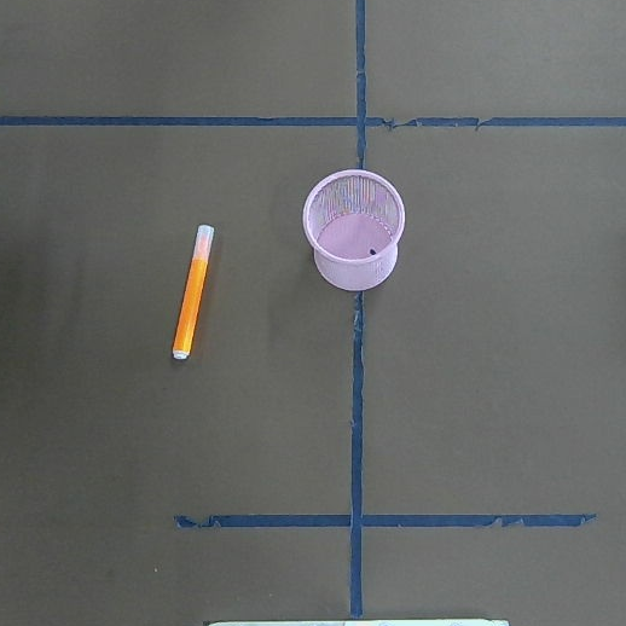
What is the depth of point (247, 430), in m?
0.786
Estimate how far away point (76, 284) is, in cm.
82.9
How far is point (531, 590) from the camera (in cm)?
73.7
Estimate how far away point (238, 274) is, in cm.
83.8
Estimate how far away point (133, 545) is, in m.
0.746
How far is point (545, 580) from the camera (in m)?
0.739
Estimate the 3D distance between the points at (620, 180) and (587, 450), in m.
0.278
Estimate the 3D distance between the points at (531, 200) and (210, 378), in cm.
36.5
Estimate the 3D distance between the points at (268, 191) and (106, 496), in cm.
32.5
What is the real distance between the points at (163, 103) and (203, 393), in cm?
31.4
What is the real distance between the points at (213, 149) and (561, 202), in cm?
36.6
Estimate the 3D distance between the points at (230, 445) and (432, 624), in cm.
23.5
